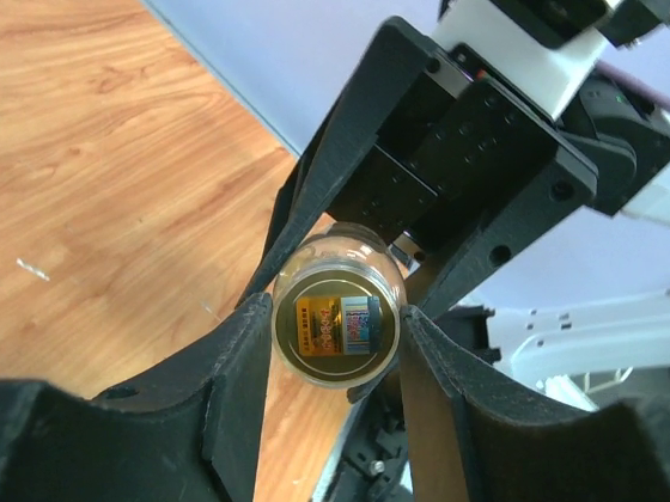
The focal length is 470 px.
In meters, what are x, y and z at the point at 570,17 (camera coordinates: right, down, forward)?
(0.076, -0.076, 0.149)

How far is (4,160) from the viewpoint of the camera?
0.390 meters

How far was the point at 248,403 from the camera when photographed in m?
0.067

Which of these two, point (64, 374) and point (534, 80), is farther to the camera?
point (64, 374)

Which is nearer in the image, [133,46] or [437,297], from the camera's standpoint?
[437,297]

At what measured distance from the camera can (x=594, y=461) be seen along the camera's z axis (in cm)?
3.1

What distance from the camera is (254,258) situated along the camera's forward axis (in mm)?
512

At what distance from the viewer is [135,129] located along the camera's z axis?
0.503m

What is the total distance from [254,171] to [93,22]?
10.01 inches

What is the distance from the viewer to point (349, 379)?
0.144 meters

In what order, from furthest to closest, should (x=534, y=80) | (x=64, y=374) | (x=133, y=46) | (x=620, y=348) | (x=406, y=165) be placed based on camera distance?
(x=133, y=46) → (x=620, y=348) → (x=64, y=374) → (x=406, y=165) → (x=534, y=80)

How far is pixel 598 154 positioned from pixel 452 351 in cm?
18.5

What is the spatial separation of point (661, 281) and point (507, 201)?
63.5 centimetres

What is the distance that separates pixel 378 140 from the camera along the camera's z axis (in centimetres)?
20.3

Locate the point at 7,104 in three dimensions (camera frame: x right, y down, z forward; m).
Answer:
(-0.296, -0.133, 0.421)

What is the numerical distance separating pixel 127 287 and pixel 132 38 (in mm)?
352

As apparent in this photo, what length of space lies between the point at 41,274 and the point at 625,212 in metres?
0.414

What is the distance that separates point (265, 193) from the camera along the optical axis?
582 millimetres

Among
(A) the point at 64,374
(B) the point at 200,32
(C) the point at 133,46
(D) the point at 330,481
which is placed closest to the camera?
(A) the point at 64,374

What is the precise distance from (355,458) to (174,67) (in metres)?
0.516

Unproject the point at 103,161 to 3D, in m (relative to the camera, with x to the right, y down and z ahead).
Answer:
(-0.225, -0.087, 0.453)

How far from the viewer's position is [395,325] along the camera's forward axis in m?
0.139

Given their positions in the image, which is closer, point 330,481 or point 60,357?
point 60,357
